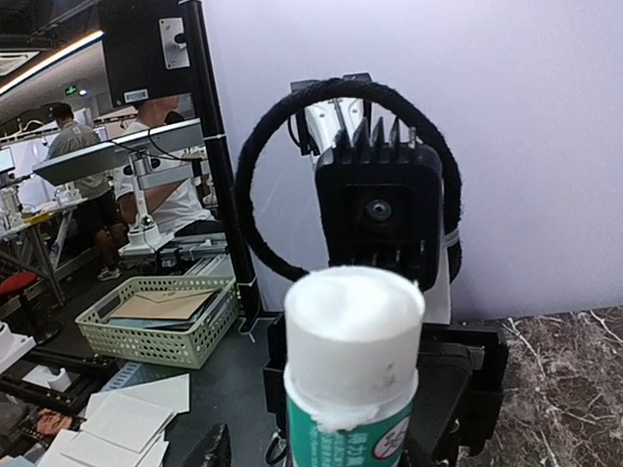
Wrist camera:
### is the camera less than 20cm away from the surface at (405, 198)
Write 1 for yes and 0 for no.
1

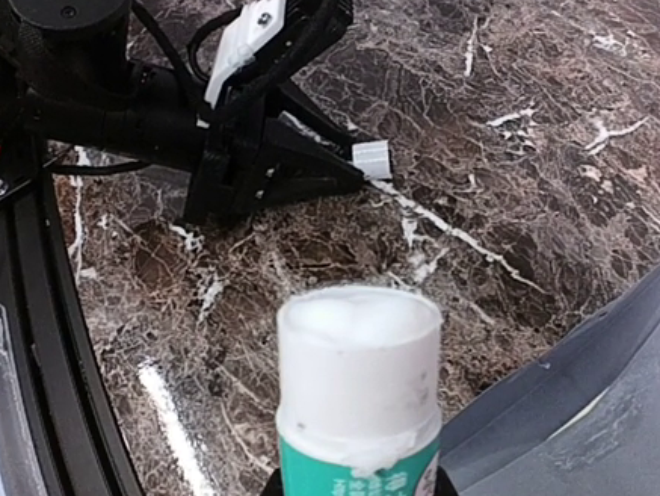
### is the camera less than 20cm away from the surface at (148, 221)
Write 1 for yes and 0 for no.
0

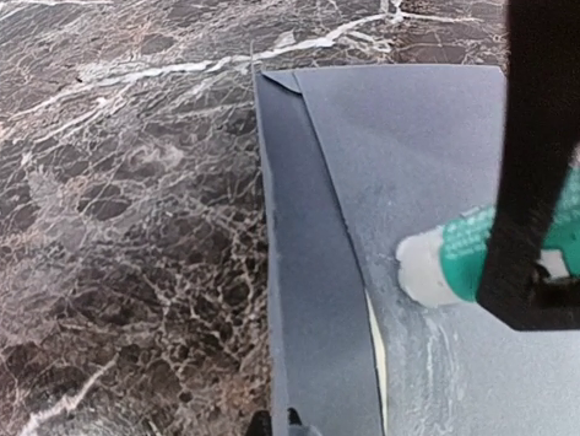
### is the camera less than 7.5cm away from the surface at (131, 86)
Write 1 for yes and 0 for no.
0

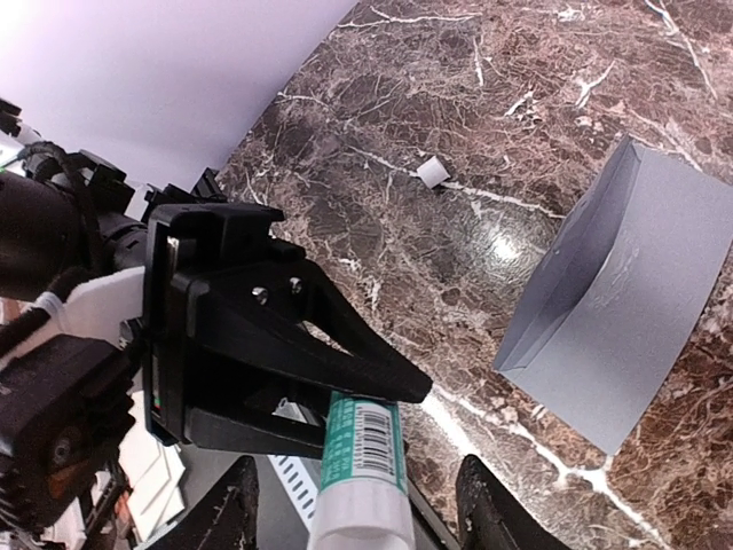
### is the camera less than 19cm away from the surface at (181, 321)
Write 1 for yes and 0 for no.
1

